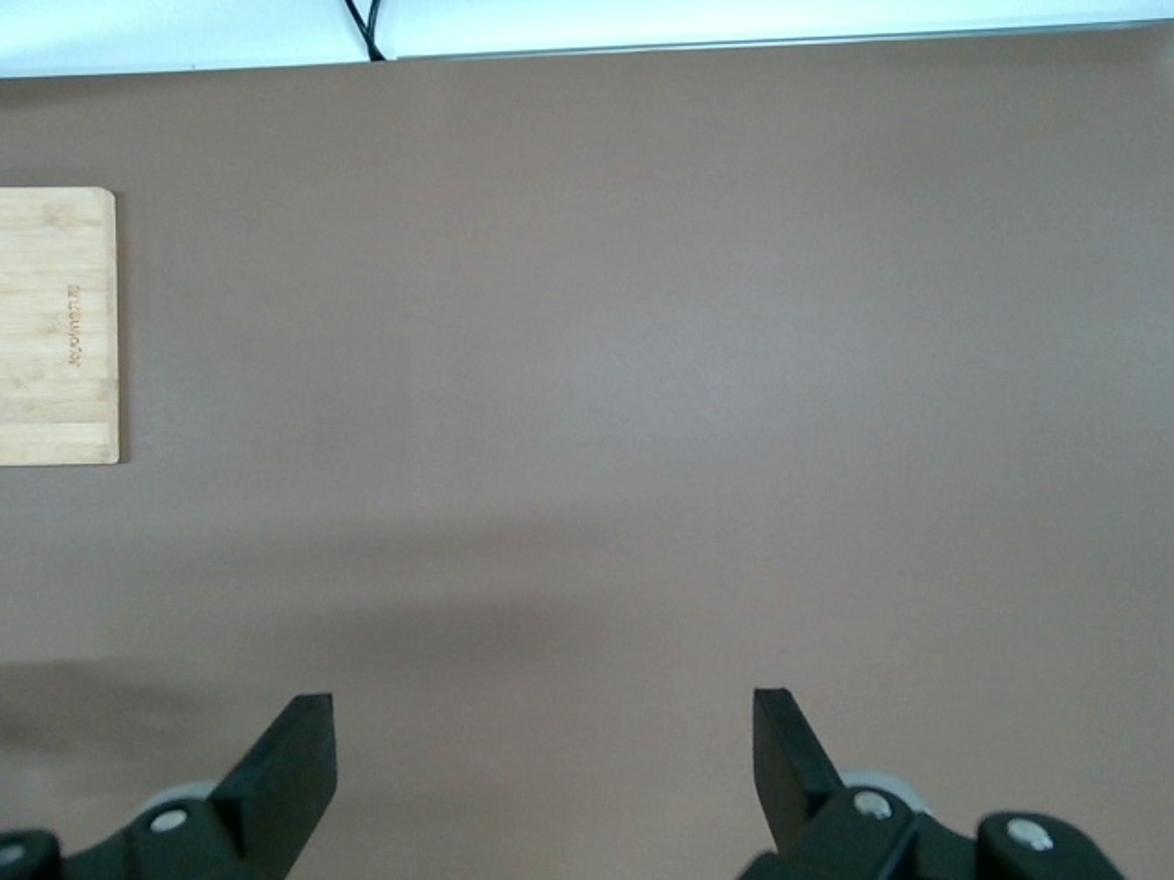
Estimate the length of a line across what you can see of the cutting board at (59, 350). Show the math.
Real size: about 23.6 cm
Endpoints: (59, 189), (59, 462)
Size in the image = 462 - 189 = 273 px
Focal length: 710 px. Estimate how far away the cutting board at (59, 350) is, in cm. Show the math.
Distance from the camera = focal length * real size / size in the image = 710 * 23.6 / 273 = 61.4 cm
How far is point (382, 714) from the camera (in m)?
0.623
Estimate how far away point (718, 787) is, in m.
0.623
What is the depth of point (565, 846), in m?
0.623
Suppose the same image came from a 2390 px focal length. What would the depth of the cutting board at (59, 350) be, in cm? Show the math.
Distance from the camera = focal length * real size / size in the image = 2390 * 23.6 / 273 = 206.6 cm
